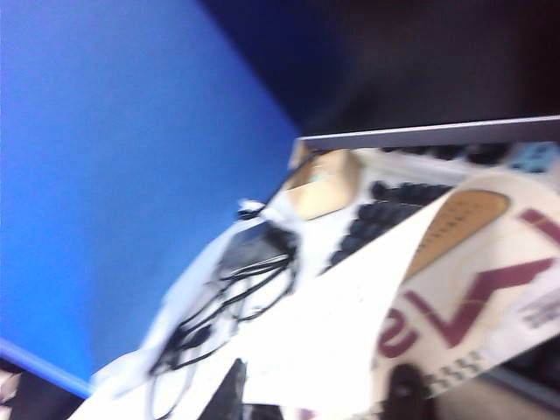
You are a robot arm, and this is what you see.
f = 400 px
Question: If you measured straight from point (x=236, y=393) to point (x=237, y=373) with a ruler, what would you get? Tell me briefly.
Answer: 0.4 centimetres

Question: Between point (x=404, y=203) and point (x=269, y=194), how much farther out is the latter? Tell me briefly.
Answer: By about 25.1 centimetres.

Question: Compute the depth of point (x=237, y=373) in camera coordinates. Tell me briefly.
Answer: 8.9 centimetres or so.

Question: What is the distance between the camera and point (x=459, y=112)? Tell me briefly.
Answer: Estimated at 24.2 centimetres.

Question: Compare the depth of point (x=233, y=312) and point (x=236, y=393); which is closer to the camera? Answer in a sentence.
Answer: Point (x=236, y=393) is in front.

